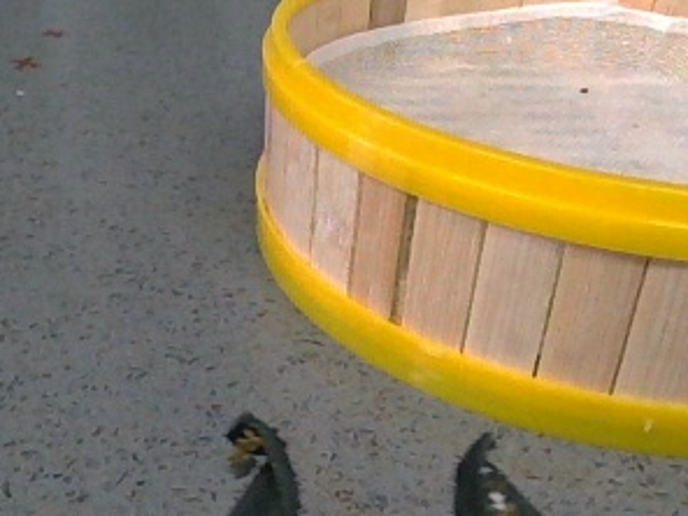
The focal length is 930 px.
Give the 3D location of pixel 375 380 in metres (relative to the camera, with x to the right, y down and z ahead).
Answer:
(0.008, 0.032, 0.240)

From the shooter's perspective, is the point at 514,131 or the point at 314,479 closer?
the point at 314,479

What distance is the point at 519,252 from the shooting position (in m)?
0.208

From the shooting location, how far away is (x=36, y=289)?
264mm

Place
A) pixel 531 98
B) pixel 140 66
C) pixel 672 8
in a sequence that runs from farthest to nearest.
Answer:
pixel 140 66, pixel 672 8, pixel 531 98

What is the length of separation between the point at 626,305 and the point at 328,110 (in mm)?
83

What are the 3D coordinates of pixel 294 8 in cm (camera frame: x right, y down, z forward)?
(-1.6, -7.9, 29.8)

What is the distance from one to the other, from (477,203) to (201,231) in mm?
122

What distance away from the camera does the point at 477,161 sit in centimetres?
20.4

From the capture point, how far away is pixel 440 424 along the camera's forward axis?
227 millimetres

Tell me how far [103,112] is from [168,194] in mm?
84

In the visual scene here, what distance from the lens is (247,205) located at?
0.320 metres

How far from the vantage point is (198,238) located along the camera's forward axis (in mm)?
298

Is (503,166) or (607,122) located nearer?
(503,166)

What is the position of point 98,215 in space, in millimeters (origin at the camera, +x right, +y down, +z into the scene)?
(-82, -14, 305)

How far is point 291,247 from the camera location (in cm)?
26.1

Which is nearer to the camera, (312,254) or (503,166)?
(503,166)

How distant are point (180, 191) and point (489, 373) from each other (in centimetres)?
14.7

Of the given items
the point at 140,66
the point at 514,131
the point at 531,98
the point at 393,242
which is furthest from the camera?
the point at 140,66

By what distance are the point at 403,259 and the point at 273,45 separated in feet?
0.253

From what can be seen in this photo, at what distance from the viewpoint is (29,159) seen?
34.0 cm

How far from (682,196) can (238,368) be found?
114 mm

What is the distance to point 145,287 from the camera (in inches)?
10.62
